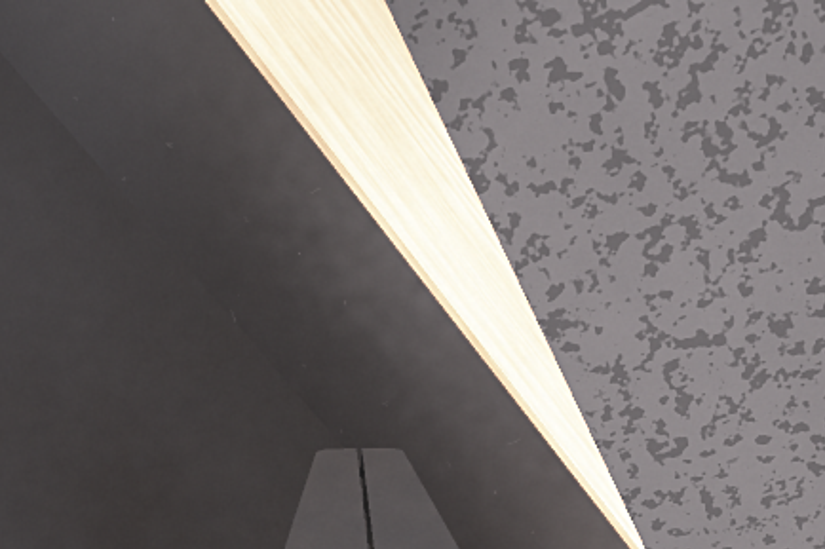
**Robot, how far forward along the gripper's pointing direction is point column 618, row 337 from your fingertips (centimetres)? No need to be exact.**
~5cm

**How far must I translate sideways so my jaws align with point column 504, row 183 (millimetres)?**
right by 31mm

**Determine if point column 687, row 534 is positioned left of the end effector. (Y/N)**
N

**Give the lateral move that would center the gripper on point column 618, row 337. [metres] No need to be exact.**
right by 0.06m

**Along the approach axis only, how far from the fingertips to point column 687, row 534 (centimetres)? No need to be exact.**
~5cm

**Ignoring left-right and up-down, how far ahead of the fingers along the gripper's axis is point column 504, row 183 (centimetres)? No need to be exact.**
~5cm

